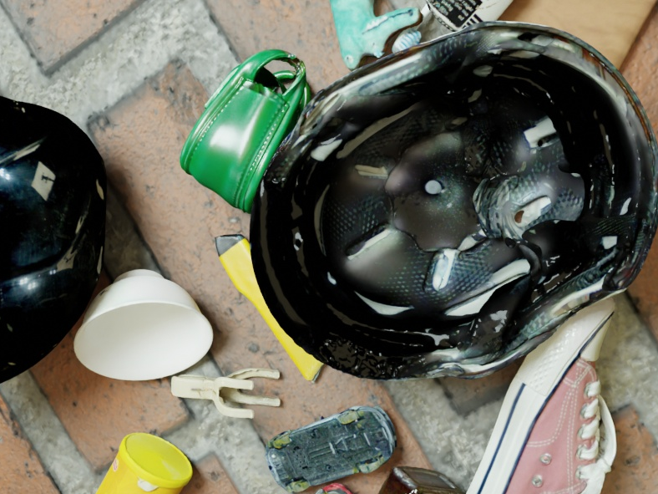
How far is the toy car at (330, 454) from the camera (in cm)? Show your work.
Opposite edges: (270, 470), (394, 428)
Physical size parallel to the image plane ≈ 11.5 cm
Size in the image = √((394 − 270)² + (470 − 428)²) = 131 px
Focal length ≈ 770 px
Depth = focal length × physical size ÷ size in the image = 770 × 11.5 ÷ 131 = 67.6 cm
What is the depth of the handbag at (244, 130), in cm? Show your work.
Opposite edges: (283, 50), (210, 190)
Physical size parallel to the image plane ≈ 12.5 cm
Size in the image = √((283 − 210)² + (190 − 50)²) = 158 px
Depth = focal length × physical size ÷ size in the image = 770 × 12.5 ÷ 158 = 60.9 cm
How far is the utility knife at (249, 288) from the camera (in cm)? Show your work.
Opposite edges: (224, 234), (312, 381)
Physical size parallel to the image plane ≈ 15.2 cm
Size in the image = √((312 − 224)² + (381 − 234)²) = 171 px
Depth = focal length × physical size ÷ size in the image = 770 × 15.2 ÷ 171 = 68.4 cm
